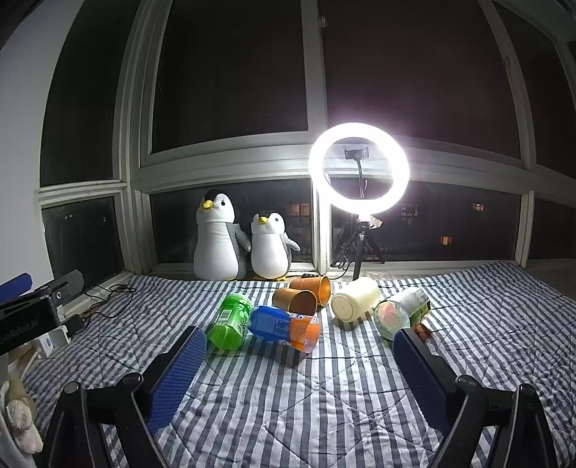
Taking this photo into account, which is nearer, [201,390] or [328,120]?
[201,390]

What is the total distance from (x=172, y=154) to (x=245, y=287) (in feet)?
1.82

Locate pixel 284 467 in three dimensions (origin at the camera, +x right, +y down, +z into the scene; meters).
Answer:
(-0.009, 0.257, 0.179)

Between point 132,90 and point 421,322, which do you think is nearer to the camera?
point 421,322

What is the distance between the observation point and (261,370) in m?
0.36

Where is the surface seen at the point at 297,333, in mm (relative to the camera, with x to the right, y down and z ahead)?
(15, 166, 386)

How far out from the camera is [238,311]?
0.46 metres

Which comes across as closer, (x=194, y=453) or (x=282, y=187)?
(x=194, y=453)

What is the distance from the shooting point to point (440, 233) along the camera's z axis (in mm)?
787

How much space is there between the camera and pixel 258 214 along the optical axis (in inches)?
29.97

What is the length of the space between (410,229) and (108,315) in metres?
1.02

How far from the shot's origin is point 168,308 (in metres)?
0.58

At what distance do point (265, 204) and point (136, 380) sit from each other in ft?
2.62

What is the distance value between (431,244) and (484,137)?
497 mm

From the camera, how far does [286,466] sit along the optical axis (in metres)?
0.18

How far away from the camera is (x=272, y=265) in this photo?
29.83 inches

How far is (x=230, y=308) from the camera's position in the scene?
46.1 centimetres
